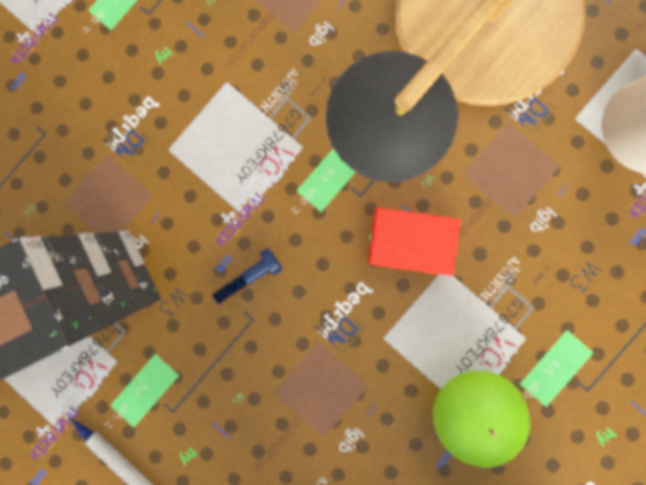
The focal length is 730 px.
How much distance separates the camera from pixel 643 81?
473 mm

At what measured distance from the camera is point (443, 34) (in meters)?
0.503

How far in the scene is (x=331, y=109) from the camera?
1.004 feet

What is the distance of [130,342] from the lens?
0.522 m

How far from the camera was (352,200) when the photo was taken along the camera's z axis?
520mm

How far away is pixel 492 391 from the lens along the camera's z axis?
0.477m

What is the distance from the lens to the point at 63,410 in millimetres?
524
